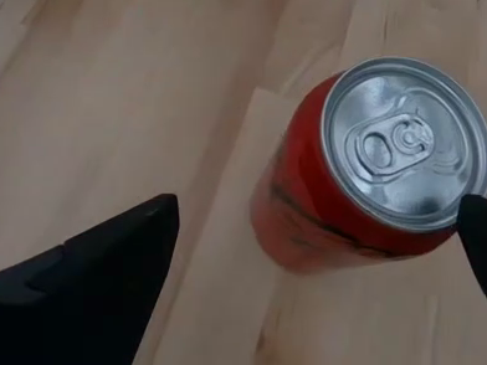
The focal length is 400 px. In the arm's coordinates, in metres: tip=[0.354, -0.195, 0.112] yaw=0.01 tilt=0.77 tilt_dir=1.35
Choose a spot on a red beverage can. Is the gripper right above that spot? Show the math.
Red beverage can: at (383, 166)
Spot straight below the gripper: (313, 221)
Gap right in the picture ~ 0.017 m
Gap up in the picture ~ 0.013 m
Picture right, in the arm's axes = (cos(yaw), sin(yaw)) = (cos(0.01), sin(0.01)) = (1.000, 0.010)
Picture up, in the arm's axes = (-sin(yaw), cos(yaw)) = (-0.010, 1.000)
Move = gap right * picture right + gap up * picture up = 0.017 * (1.000, 0.010) + 0.013 * (-0.010, 1.000) = (0.017, 0.013) m
Goal = tip + move = (0.354, -0.195) + (0.017, 0.013) = (0.371, -0.182) m
Length of the move = sqrt(0.017**2 + 0.013**2) = 0.021 m
Lined up (within 0.02 m)? 0.021 >= 0.02, so no
